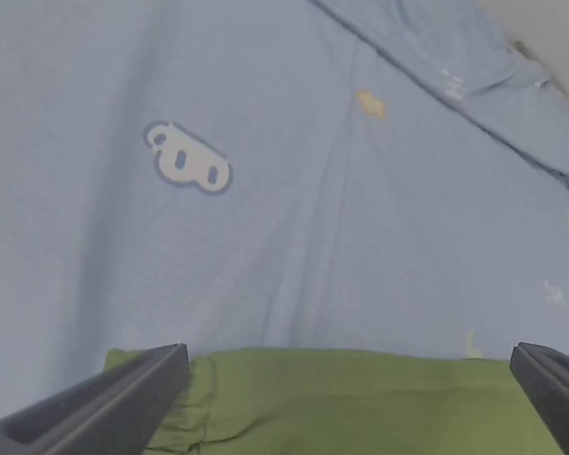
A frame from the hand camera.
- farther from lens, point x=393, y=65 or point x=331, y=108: Point x=393, y=65.
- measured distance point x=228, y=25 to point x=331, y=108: 4.2 inches.
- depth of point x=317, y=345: 7.3 inches.
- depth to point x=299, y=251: 8.1 inches.
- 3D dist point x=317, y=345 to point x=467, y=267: 6.7 inches.
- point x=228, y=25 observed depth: 10.1 inches.
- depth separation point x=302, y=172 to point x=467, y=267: 1.9 inches.
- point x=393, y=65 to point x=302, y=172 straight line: 9.5 inches.
